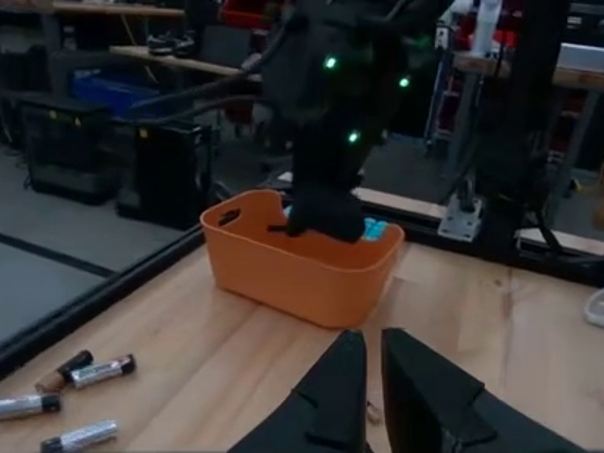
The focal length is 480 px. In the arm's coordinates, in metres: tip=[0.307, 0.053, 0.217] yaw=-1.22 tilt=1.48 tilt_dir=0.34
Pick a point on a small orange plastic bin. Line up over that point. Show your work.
Small orange plastic bin: pixel (315, 277)
Going straight down, the gripper lands: below the picture
Offset right in the picture ≈ 0.000 m
Offset up in the picture ≈ 0.318 m
Picture right, in the arm's axes = (cos(yaw), sin(yaw)) = (cos(-1.22), sin(-1.22)) = (0.344, -0.939)
Picture up, in the arm's axes = (-sin(yaw), cos(yaw)) = (0.939, 0.344)
Move = offset right × picture right + offset up × picture up = 0.000 × (0.344, -0.939) + 0.318 × (0.939, 0.344) = (0.299, 0.109) m
Goal = tip + move = (0.307, 0.053) + (0.299, 0.109) = (0.606, 0.162) m
Distance to move = √(0.299² + 0.109²) = 0.318 m
Already lined up (within 0.02 m)? 0.318 ≥ 0.02, so no
